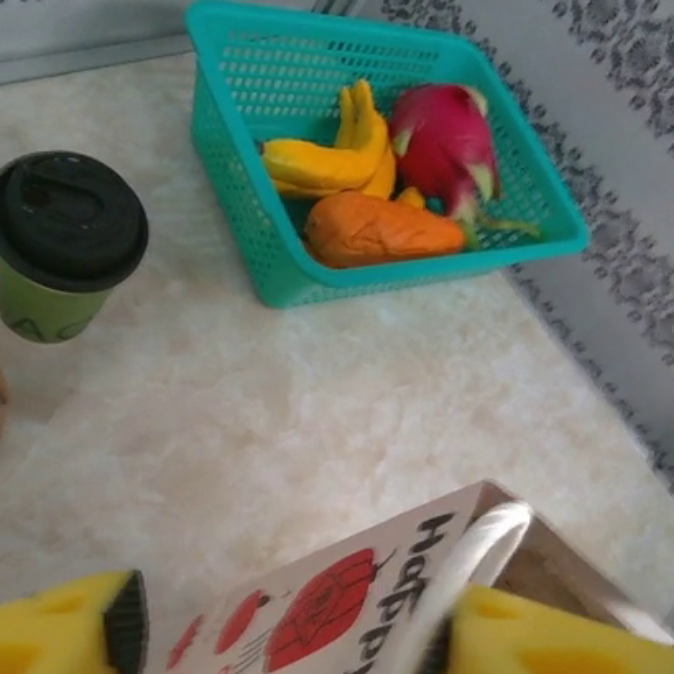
- What lateral offset separates the takeout coffee at x=64, y=242 from the gripper's fingertips? Measure in meters. Reply in plain English.
- About 0.112 m left, I think.
- How far is the takeout coffee at x=64, y=242 beyond where the jaws currently end, along the gripper axis? Measure in meters. Reply in plain English.
- About 0.264 m, forward only.
